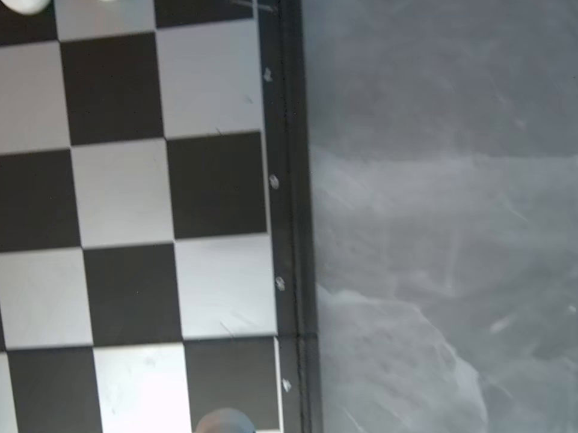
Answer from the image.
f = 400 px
Depth reading at the spot at x=62, y=336? 14.5 cm
Estimate the distance that separates the spot at x=572, y=219 and the spot at x=62, y=336. 20.7 cm
Is the distance from the camera to the spot at x=60, y=19 smaller than the distance from the camera to the spot at x=572, y=219? True or false? True
How far is the spot at x=501, y=69 from me, looking through this camera? 17.4 cm
Which has the lower depth value, the spot at x=32, y=30 or the spot at x=470, y=311? The spot at x=32, y=30
Distance of the spot at x=60, y=19 relative to the spot at x=32, y=30? 1.1 cm
what depth is the spot at x=378, y=337 at 17.9 cm
